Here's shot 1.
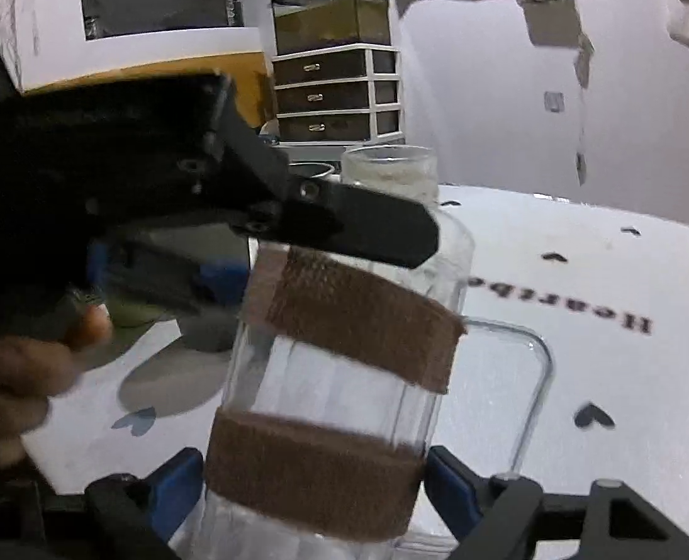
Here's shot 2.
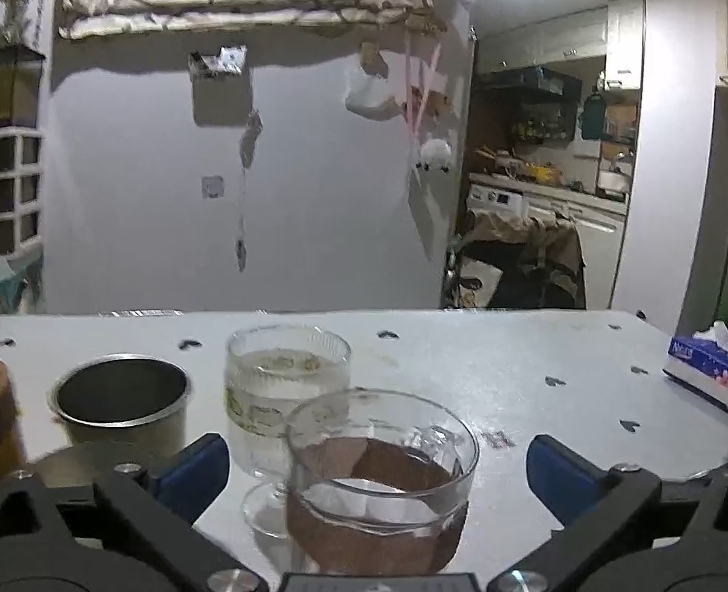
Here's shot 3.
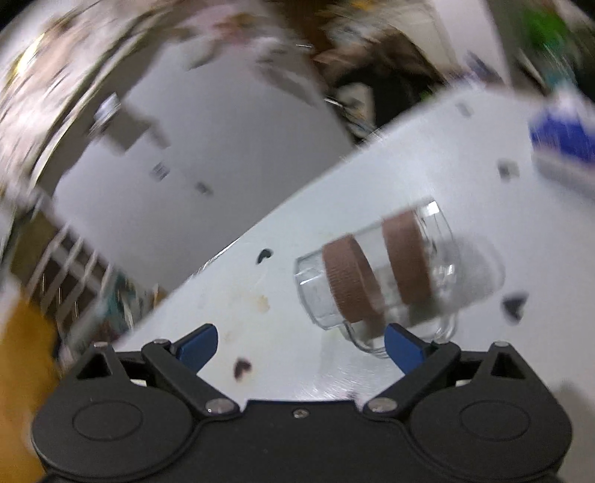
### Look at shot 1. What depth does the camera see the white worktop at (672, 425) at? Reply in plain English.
Its depth is about 22.2 cm.

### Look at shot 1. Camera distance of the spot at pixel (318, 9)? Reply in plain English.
Around 123.2 cm.

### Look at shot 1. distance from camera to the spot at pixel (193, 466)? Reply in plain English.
The depth is 11.1 cm.

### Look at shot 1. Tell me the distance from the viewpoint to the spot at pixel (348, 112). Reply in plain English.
Its depth is about 126.9 cm.

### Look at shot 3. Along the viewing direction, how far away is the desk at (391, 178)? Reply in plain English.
Roughly 34.2 cm from the viewpoint.

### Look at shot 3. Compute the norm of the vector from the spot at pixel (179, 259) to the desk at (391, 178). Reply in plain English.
They're about 102.8 cm apart.

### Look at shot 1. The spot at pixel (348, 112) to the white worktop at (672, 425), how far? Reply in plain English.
Estimated: 119.8 cm.

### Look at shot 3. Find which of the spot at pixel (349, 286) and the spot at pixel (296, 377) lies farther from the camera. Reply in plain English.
The spot at pixel (296, 377) is the more distant one.

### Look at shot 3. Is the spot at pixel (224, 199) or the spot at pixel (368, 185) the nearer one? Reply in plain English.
The spot at pixel (368, 185) is in front.

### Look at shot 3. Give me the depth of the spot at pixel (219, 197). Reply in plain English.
About 103.1 cm.

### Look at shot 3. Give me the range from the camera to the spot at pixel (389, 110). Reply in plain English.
91.3 cm, roughly.

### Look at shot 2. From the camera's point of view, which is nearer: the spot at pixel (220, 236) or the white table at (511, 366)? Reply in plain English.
Closer: the white table at (511, 366)

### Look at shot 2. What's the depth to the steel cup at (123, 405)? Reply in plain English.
About 26.7 cm.

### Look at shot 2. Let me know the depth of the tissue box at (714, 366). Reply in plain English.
Somewhere near 49.7 cm.

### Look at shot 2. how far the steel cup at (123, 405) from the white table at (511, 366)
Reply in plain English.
My estimate is 45.5 cm.

